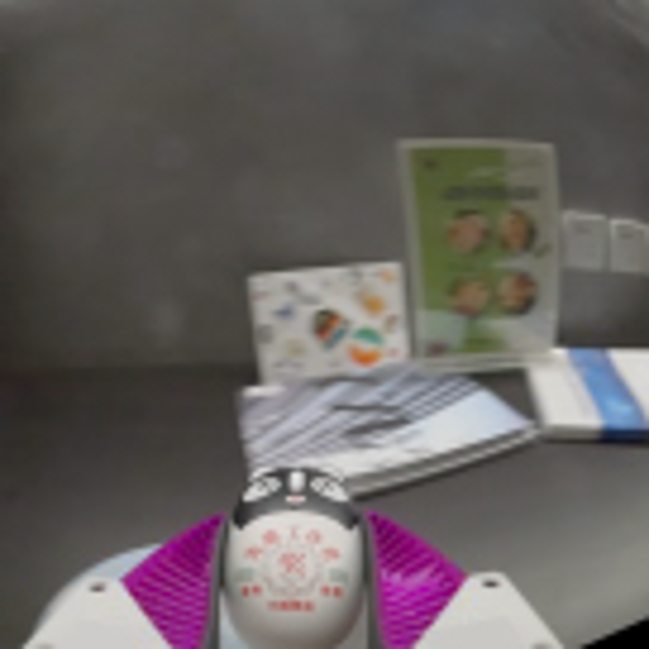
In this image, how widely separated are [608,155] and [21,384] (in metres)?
1.102

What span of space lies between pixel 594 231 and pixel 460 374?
0.336 metres

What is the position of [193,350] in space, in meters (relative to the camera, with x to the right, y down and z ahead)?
(-0.211, 0.041, 0.651)

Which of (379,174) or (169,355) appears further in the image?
(169,355)

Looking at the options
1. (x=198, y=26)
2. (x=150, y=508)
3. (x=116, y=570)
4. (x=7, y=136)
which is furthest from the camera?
(x=7, y=136)

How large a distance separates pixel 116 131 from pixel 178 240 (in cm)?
21.0

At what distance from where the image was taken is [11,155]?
0.543m

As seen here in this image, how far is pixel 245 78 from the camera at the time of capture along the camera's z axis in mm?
515

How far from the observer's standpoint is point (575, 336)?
0.620 meters

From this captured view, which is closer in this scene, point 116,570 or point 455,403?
point 116,570

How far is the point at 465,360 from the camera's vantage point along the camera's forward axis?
1.854 ft

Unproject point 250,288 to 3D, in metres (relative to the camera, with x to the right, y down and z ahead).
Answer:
(-0.099, -0.050, 0.561)

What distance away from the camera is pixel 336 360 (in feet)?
1.925

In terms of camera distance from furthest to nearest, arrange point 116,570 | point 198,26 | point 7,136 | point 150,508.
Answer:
1. point 7,136
2. point 198,26
3. point 150,508
4. point 116,570

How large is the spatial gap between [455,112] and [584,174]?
0.233m

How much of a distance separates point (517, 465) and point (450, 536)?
0.128 meters

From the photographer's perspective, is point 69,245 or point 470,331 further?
point 69,245

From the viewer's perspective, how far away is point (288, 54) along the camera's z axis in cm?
50.2

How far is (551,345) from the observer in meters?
0.547

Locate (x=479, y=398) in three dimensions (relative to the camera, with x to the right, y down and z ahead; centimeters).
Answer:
(19.5, 8.8, 49.0)

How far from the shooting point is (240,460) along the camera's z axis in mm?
424

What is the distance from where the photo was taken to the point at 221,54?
50.3 centimetres

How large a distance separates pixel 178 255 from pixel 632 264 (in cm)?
75.9
